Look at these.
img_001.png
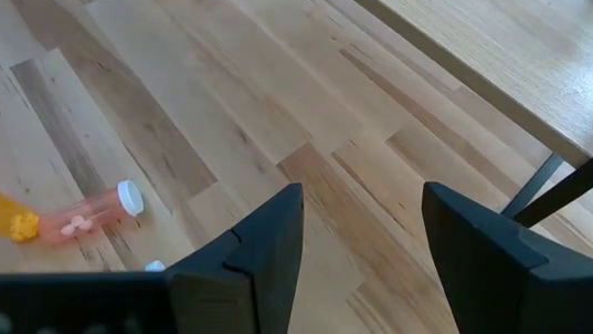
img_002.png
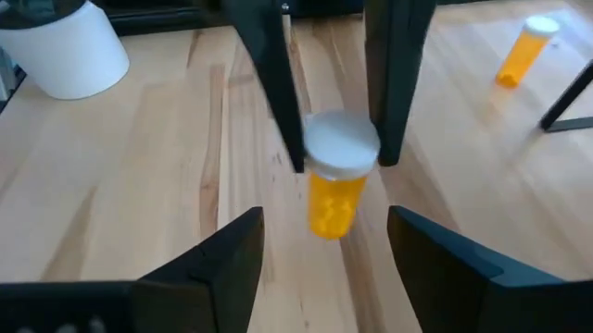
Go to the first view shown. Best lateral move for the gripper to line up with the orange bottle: left.
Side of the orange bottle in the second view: right.
